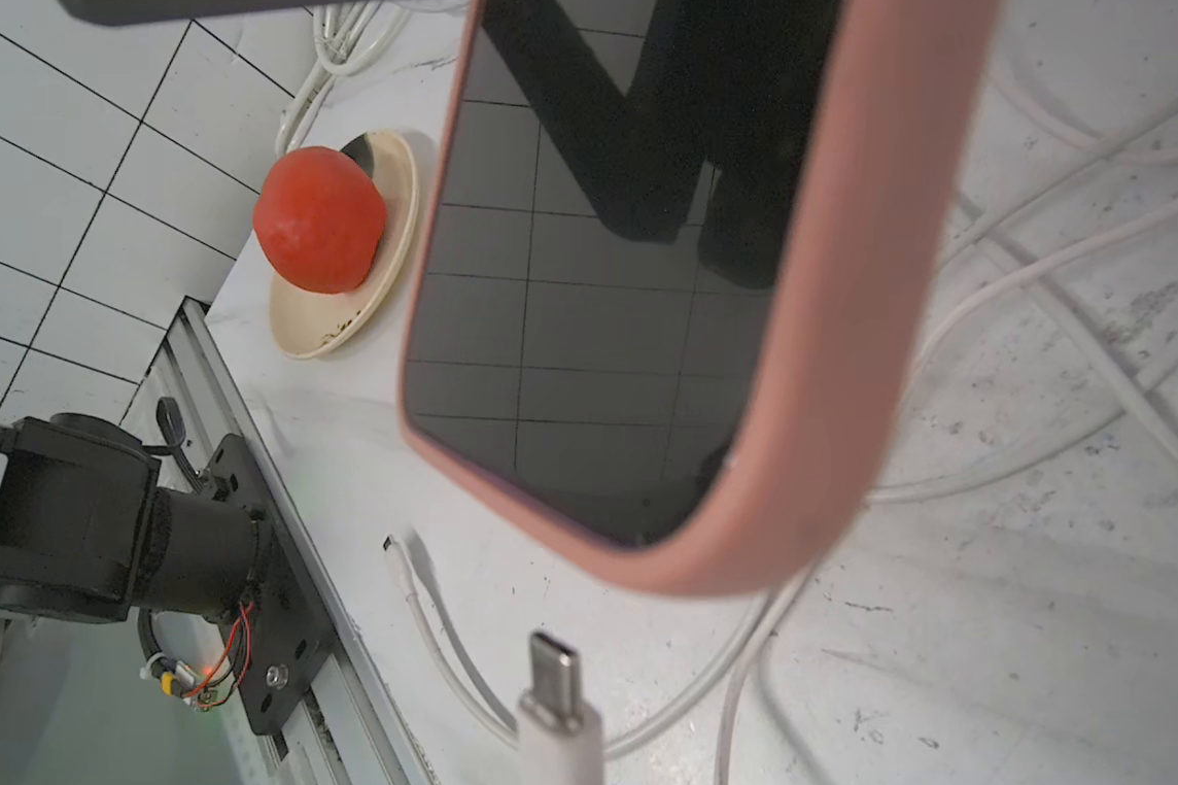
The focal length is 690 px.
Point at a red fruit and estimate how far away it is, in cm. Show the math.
Pixel: (320, 211)
Edge pixels: (259, 199), (379, 239)
Size in the image = sqrt((379 - 259)^2 + (239 - 199)^2) = 126 px
True size: about 7.0 cm
Depth = focal length * true size / size in the image = 690 * 7.0 / 126 = 38.3 cm
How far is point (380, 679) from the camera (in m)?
0.336
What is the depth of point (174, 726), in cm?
43.5
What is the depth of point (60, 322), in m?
0.586
